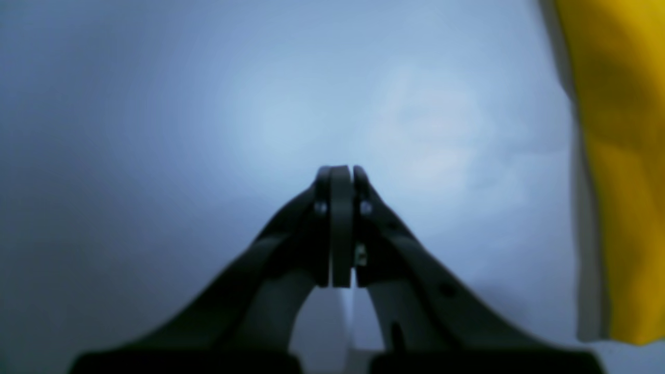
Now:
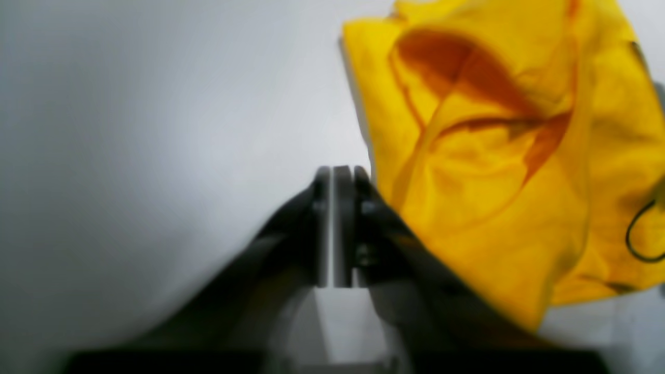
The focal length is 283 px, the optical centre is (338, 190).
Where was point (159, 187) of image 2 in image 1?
[272, 146]
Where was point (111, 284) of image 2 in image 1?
[216, 263]
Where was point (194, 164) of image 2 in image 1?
[316, 117]
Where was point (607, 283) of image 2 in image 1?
out of view
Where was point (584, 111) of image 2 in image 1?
out of view
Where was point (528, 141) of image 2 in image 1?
out of view
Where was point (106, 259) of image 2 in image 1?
[210, 233]
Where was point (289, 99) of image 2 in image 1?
[450, 28]
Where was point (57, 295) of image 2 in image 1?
[156, 271]
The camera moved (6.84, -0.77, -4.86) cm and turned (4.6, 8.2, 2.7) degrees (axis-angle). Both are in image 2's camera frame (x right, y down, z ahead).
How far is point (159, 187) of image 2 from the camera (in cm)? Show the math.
In image 1: (272, 146)
Lens distortion: small
Corrected for the turn = (272, 146) rotated by (-4.6, -8.2, -2.7) degrees = (227, 172)
Disparity in x = 227 - 159 = 68 px
Pixels from centre = 227 - 338 = -111 px
Depth = (focal length · move right - pixels from centre · move ahead) / disparity = (283 · 6.84 - (-111) · (-4.86)) / 68 = (1935.72 - 539.46) / 68 = 1396.26 / 68 = 20.5 cm
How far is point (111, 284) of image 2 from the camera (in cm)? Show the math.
In image 1: (216, 263)
Lens distortion: small
Corrected for the turn = (216, 263) rotated by (-4.6, -8.2, -2.7) degrees = (165, 302)
Disparity in x = 165 - 111 = 54 px
Pixels from centre = 165 - 338 = -173 px
Depth = (focal length · move right - pixels from centre · move ahead) / disparity = (283 · 6.84 - (-173) · (-4.86)) / 54 = (1935.72 - 840.78) / 54 = 1094.94 / 54 = 20.3 cm
